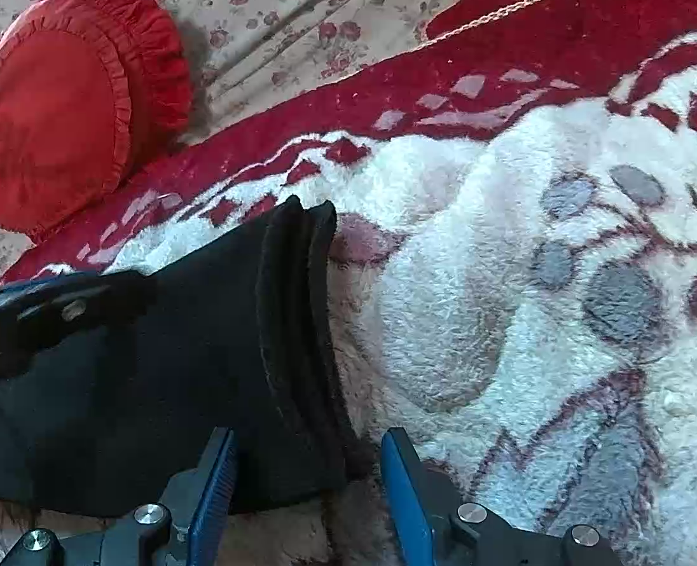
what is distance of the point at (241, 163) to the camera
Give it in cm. 25.4 cm
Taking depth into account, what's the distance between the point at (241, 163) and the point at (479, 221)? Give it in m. 0.172 m
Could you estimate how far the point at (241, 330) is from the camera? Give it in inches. 5.2 in
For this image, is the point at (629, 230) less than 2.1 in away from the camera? nope
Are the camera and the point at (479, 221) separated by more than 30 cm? nope
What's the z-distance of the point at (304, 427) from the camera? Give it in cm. 11.4 cm
